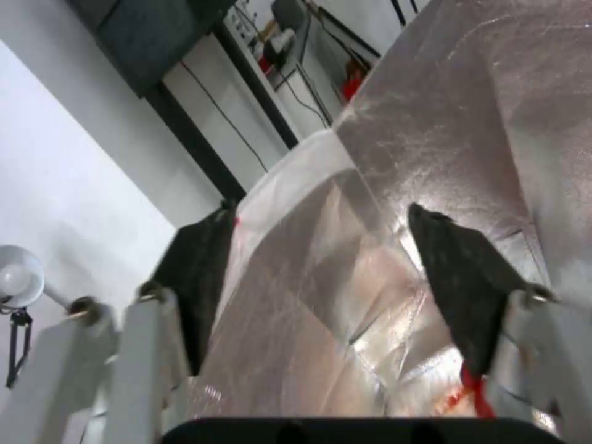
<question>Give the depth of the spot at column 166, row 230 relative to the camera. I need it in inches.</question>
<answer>30.6 inches.</answer>
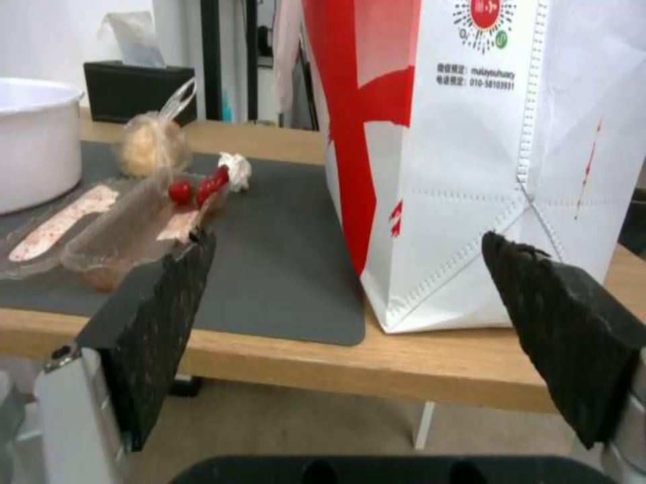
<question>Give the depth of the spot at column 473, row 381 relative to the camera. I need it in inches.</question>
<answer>10.0 inches.</answer>
